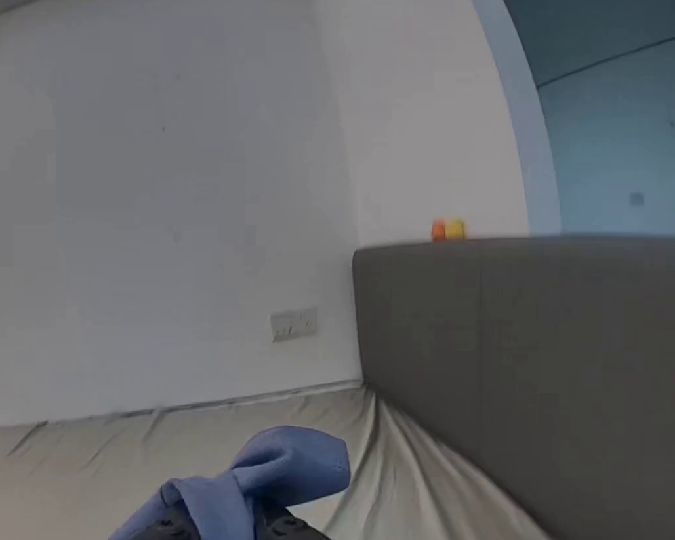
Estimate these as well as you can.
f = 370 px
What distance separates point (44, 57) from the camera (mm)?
1050mm.
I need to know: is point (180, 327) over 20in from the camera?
Yes.
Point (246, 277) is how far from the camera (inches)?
51.9in.
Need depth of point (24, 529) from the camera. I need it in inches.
18.0in.
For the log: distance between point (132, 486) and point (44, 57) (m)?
1.624m.
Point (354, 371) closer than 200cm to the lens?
Yes.
